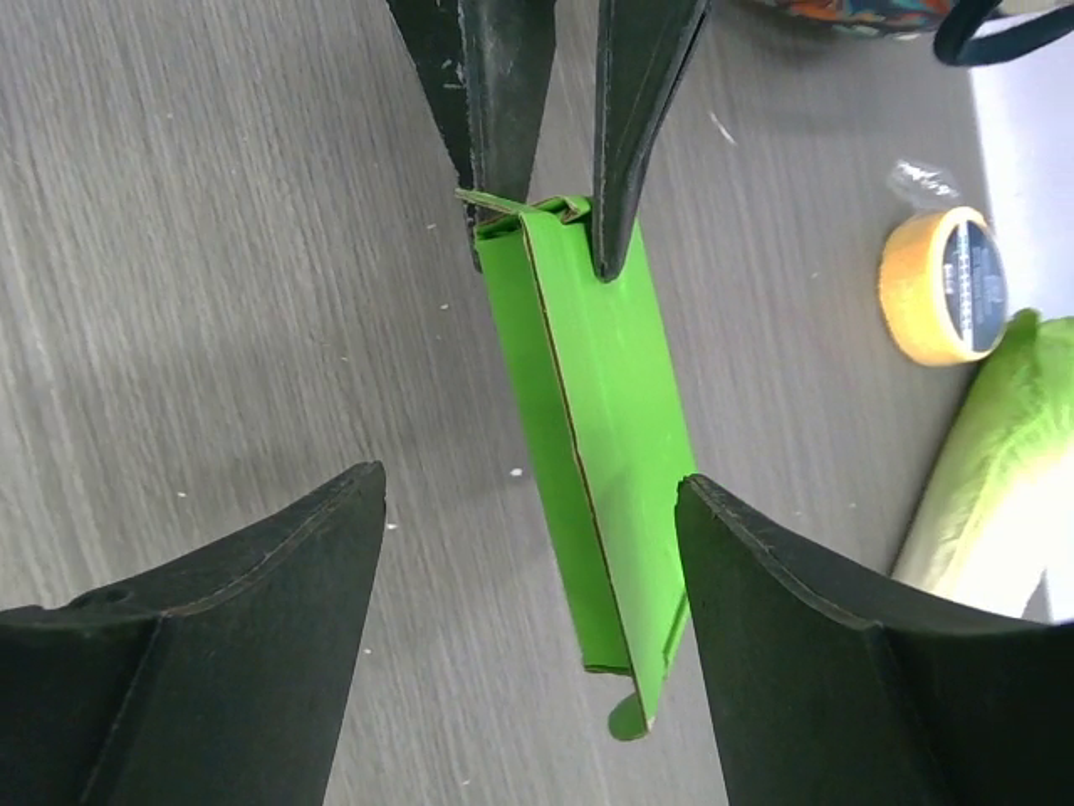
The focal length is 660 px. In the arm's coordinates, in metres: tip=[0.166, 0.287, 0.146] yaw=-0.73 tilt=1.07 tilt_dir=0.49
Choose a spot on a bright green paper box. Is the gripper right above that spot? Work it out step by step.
Bright green paper box: at (583, 343)
Going straight down, the gripper lands at: (358, 474)
Gap right in the picture ≈ 0.016 m
Gap up in the picture ≈ 0.033 m
Picture right, in the arm's axes = (cos(yaw), sin(yaw)) = (cos(-0.73), sin(-0.73)) = (0.745, -0.667)
Picture up, in the arm's axes = (-sin(yaw), cos(yaw)) = (0.667, 0.745)
Move = gap right × picture right + gap up × picture up = 0.016 × (0.745, -0.667) + 0.033 × (0.667, 0.745) = (0.034, 0.014) m
Target = tip + move = (0.166, 0.287) + (0.034, 0.014) = (0.200, 0.301) m
Length of the move = √(0.034² + 0.014²) = 0.037 m
Lined up (within 0.02 m)? 0.037 ≥ 0.02, so no
